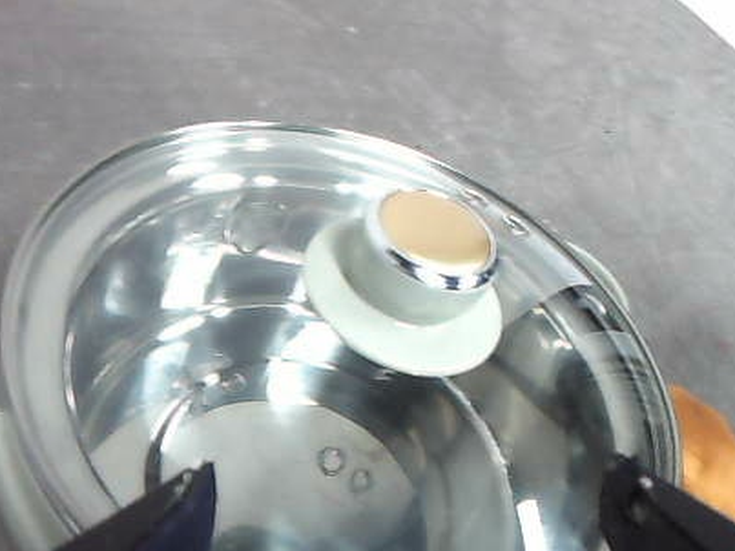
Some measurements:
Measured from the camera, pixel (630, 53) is 35.9 inches away.
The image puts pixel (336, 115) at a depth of 25.0 inches.
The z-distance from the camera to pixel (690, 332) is 23.4 inches.
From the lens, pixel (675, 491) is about 4.4 inches away.
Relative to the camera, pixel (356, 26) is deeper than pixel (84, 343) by 18.0 inches.
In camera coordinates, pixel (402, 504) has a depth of 14.4 inches.
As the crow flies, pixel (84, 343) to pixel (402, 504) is 6.2 inches.
